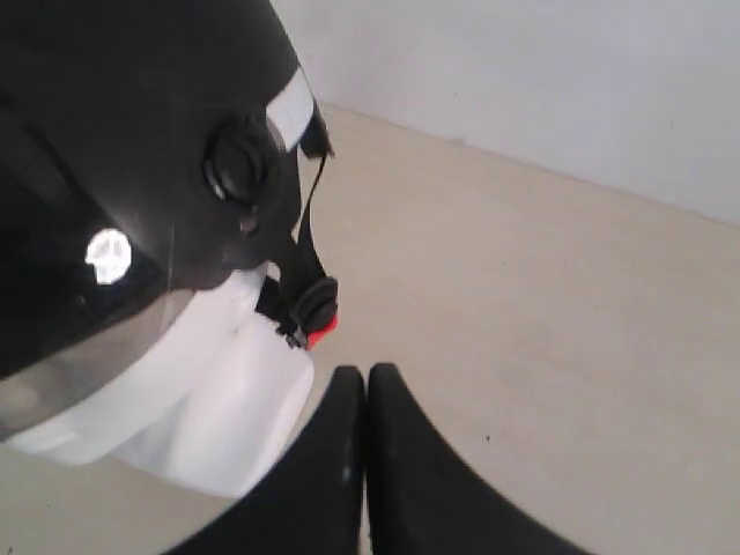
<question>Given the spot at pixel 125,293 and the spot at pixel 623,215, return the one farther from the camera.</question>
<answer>the spot at pixel 623,215</answer>
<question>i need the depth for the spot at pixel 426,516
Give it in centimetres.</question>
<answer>roughly 6.6 cm</answer>
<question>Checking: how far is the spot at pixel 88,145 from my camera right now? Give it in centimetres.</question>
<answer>roughly 18.9 cm</answer>
